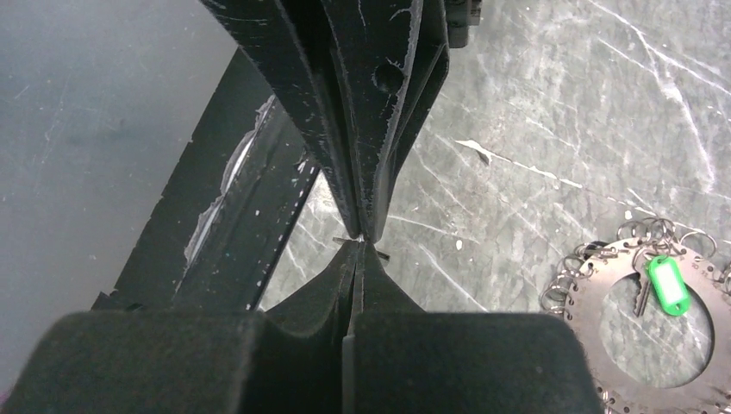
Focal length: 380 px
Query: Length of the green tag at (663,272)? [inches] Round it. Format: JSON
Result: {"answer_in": 2}
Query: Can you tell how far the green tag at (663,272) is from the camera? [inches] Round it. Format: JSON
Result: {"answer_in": 11}
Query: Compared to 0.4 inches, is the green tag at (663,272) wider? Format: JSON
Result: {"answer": true}
